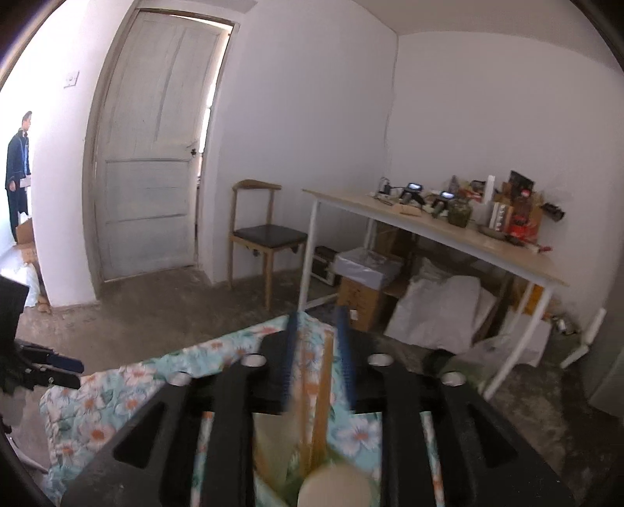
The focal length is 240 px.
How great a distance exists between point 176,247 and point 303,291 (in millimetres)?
989

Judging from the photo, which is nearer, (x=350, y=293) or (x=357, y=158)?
(x=350, y=293)

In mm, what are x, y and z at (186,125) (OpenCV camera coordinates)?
(-852, -850, 1208)

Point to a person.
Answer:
(18,164)

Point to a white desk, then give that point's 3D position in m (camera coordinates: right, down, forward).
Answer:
(449, 234), at (0.425, -0.072, 0.695)

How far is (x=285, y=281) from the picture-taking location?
1708 mm

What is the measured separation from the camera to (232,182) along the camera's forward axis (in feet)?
4.508

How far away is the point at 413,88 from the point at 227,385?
257.0 cm

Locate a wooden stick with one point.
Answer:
(326, 390)

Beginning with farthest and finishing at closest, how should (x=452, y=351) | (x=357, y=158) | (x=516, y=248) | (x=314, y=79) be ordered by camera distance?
1. (x=357, y=158)
2. (x=314, y=79)
3. (x=452, y=351)
4. (x=516, y=248)

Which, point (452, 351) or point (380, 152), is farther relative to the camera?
point (380, 152)

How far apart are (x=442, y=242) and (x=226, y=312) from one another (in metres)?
1.115

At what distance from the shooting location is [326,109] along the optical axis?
5.217 ft

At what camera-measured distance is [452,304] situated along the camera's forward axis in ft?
3.746

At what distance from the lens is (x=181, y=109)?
1131mm

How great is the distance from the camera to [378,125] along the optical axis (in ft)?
6.551

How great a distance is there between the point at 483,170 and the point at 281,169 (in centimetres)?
155.6

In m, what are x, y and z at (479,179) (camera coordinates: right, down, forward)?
(1.271, -0.607, 1.503)

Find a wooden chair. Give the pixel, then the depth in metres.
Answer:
(265, 234), 1.381 metres

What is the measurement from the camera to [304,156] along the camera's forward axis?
163.2 centimetres

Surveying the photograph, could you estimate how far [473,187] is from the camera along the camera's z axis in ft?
4.668

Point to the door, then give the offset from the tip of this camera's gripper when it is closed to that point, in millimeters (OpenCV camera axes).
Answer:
[152,148], offset (-1034, -710, 989)
